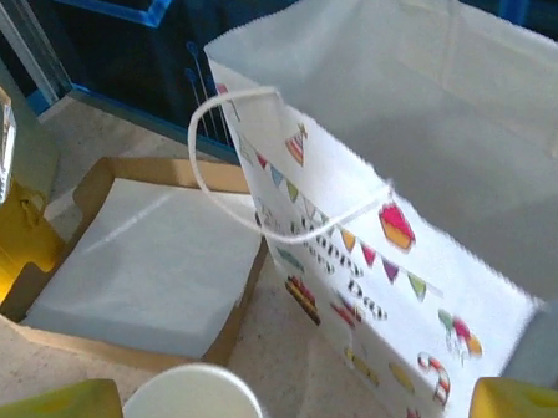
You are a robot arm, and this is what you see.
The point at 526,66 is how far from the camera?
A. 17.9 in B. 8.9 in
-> B.
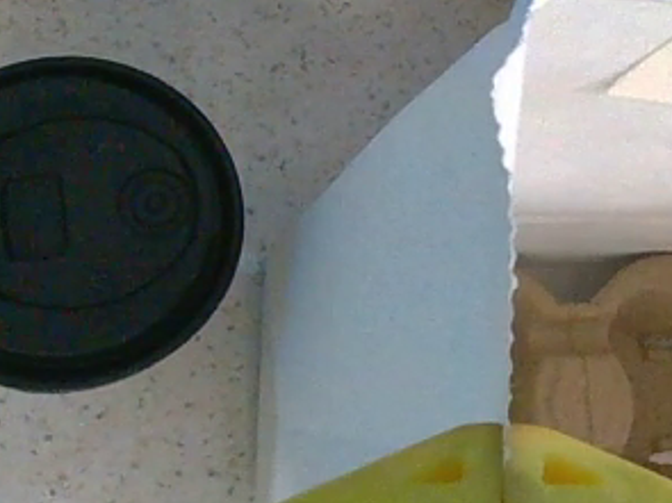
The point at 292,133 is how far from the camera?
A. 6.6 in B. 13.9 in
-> B.
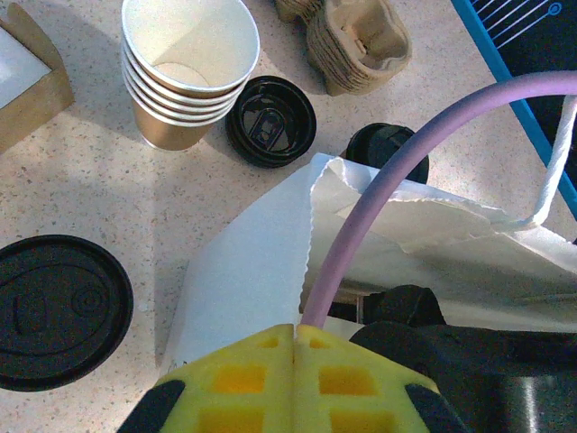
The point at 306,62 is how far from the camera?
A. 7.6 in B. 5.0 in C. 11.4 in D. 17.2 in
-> D.
